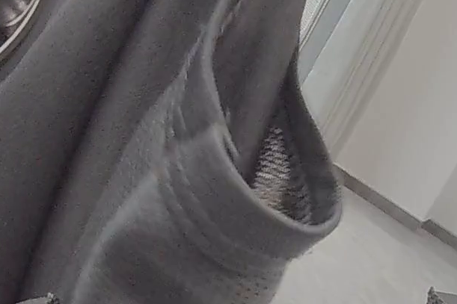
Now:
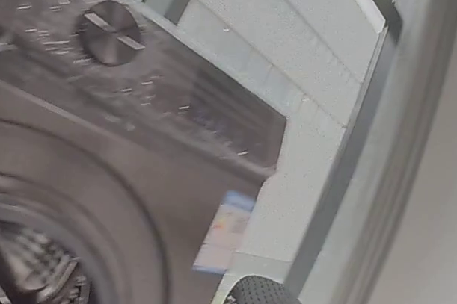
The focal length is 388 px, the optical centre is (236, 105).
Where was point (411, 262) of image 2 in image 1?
[396, 100]
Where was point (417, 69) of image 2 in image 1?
out of view
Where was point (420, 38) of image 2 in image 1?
out of view
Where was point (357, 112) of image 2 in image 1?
out of view
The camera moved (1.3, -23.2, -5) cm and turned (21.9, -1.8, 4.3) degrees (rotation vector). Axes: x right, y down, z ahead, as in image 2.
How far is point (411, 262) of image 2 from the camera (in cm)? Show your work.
In image 1: (396, 100)
Lens distortion: too large to triangulate
Estimated depth ≈ 226.9 cm
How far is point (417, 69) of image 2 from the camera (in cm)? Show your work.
In image 1: out of view, so can't triangulate
Estimated depth ≈ 218.0 cm
